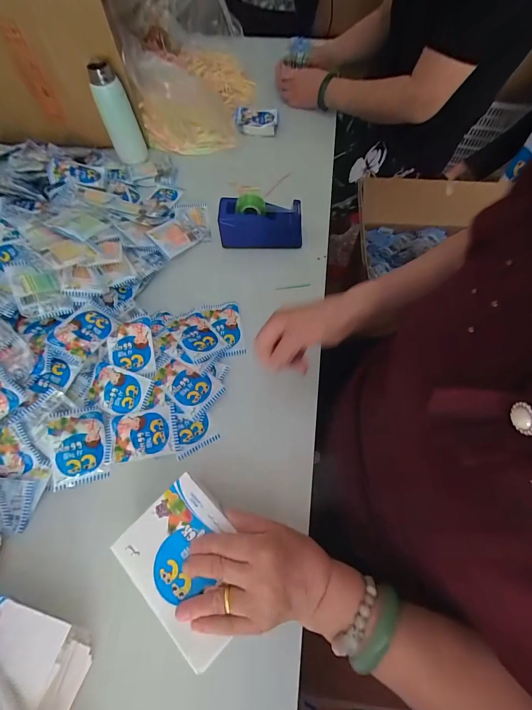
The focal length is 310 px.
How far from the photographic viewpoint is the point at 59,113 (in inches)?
25.73

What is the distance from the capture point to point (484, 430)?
21.1 cm

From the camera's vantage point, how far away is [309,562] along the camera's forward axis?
0.980 feet

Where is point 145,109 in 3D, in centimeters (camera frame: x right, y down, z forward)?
(-25.7, -52.3, 66.3)

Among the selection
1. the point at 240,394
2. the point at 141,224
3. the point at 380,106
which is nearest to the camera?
the point at 240,394

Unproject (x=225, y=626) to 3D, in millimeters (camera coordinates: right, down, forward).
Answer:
(-36, 242, 277)

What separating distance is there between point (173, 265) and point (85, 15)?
438mm

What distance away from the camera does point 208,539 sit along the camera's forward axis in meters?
0.317

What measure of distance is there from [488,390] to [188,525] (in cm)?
30.5

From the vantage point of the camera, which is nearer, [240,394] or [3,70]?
[240,394]

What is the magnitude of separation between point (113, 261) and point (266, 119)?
1.740ft

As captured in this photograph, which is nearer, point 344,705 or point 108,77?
point 344,705

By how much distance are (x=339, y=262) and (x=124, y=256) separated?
1100mm

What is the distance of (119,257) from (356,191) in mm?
635

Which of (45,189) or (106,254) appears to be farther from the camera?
(45,189)

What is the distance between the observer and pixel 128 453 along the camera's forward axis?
1.399ft

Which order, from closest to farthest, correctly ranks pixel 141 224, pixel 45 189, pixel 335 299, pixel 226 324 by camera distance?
pixel 335 299 → pixel 226 324 → pixel 141 224 → pixel 45 189

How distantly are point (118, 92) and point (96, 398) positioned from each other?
591mm

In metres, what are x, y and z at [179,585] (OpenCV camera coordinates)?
(-0.085, 0.228, 0.307)

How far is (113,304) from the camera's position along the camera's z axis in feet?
1.693

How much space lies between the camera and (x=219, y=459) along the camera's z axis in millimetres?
437

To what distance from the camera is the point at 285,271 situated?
611 mm

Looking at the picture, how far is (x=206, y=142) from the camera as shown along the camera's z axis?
0.711 meters
